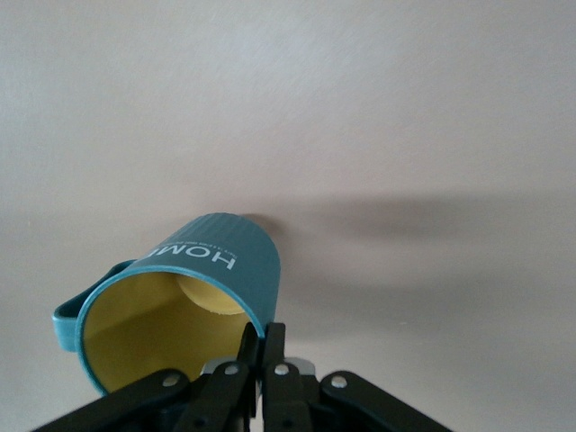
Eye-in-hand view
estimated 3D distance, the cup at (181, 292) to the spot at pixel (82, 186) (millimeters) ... 126
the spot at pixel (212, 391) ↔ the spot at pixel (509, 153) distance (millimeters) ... 226
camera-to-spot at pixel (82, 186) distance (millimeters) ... 276
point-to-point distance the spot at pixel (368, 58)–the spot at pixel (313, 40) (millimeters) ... 38
